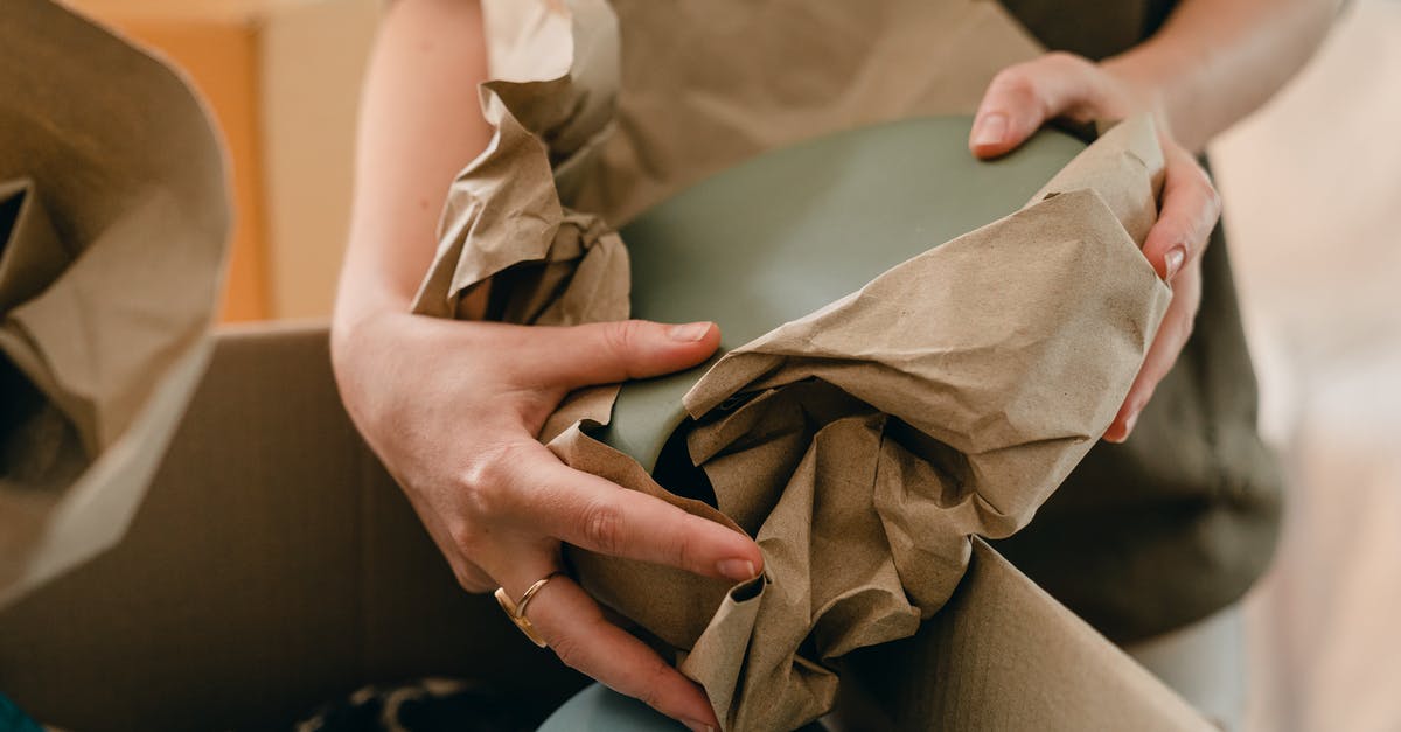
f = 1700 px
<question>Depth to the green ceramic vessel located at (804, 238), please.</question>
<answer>approximately 58.5 centimeters</answer>
